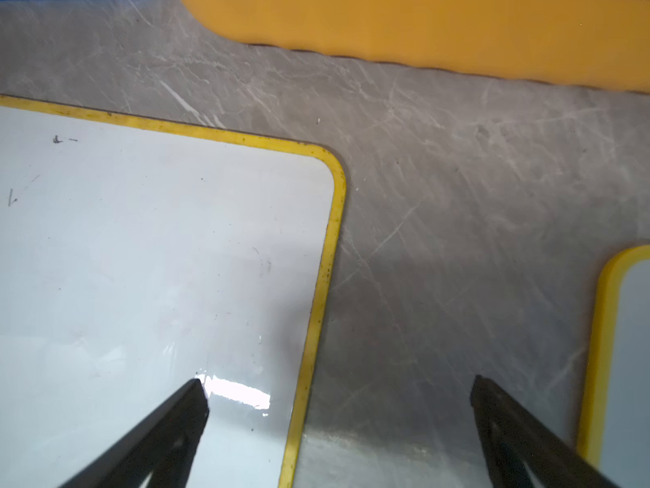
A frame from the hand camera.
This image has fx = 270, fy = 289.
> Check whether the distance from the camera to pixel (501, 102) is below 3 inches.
no
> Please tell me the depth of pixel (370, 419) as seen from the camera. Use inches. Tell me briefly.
Roughly 5.0 inches.
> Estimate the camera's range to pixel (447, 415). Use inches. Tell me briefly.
Maybe 4.8 inches.
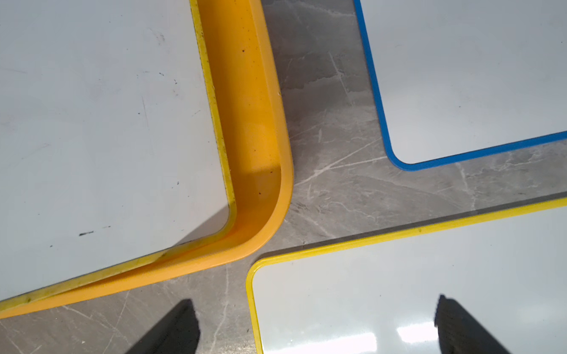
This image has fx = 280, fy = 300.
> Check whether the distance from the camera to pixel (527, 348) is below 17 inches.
yes
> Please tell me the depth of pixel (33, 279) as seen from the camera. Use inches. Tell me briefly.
Roughly 6.8 inches.
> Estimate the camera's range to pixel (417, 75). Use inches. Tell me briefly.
Maybe 9.0 inches.
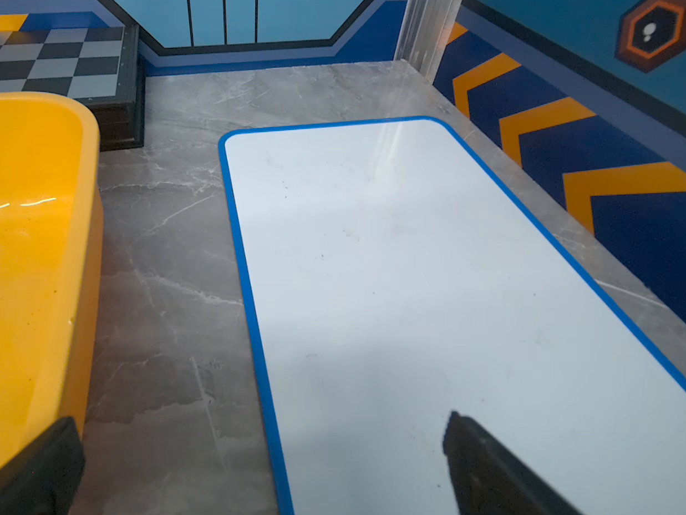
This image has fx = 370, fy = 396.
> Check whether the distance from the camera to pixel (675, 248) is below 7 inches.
no
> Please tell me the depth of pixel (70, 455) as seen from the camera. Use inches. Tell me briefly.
Roughly 3.3 inches.
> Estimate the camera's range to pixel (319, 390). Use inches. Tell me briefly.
Maybe 7.4 inches.
